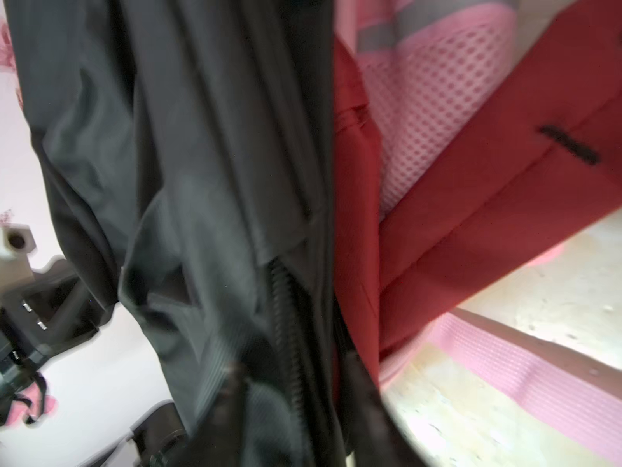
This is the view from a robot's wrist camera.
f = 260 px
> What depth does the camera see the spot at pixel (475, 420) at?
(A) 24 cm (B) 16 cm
(B) 16 cm
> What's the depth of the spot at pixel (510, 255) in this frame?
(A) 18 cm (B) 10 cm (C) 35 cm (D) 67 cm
(B) 10 cm
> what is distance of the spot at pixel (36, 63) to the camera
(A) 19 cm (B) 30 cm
(A) 19 cm
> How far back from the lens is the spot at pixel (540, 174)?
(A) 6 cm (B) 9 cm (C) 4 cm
(B) 9 cm
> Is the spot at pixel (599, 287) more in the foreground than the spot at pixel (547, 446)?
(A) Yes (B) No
(A) Yes
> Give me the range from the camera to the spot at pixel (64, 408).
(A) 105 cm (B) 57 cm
(B) 57 cm
